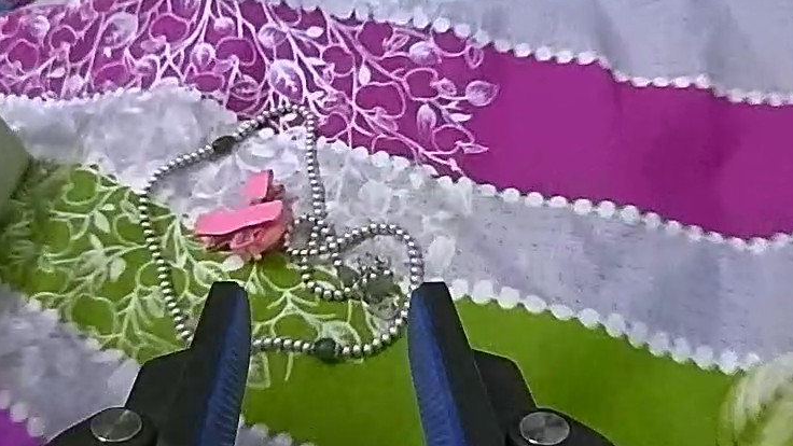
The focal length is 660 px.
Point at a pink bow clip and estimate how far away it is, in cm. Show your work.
Location: (256, 226)
Edges: (216, 248), (283, 196)
Size in the image = sqrt((283 - 216)^2 + (248 - 196)^2) = 85 px
Real size: about 3.2 cm
Depth = focal length * real size / size in the image = 660 * 3.2 / 85 = 24.8 cm
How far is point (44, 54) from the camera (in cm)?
33.2
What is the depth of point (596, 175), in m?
0.23
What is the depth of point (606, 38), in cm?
26.2
